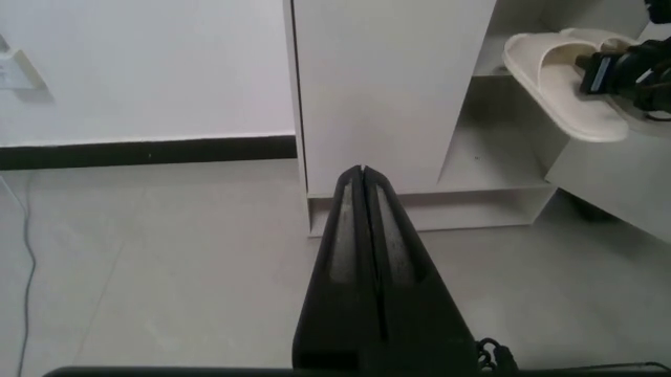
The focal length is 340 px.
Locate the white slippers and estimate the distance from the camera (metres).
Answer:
(562, 78), 0.363 metres

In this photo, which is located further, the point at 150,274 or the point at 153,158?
the point at 153,158

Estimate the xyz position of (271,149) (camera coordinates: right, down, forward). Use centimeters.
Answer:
(-13.4, -9.4, 76.7)

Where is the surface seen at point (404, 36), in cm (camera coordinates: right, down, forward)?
(8.3, -17.5, 38.3)

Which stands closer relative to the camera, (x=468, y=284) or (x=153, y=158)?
(x=468, y=284)

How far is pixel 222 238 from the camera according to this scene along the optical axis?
0.663 metres

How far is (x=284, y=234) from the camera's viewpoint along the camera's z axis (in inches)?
26.32

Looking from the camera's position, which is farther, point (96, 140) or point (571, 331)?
point (96, 140)

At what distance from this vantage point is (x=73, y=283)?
605 millimetres

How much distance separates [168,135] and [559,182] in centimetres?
75.6

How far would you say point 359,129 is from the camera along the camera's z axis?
0.473 meters

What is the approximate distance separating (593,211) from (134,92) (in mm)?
974

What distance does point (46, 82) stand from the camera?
24.94 inches

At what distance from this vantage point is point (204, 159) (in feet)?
2.522

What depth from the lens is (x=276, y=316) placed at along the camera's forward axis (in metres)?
0.571

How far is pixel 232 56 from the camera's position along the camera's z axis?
62.4 cm

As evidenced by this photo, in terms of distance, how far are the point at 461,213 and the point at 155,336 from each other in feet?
1.978

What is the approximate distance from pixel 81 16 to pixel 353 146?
0.503 meters
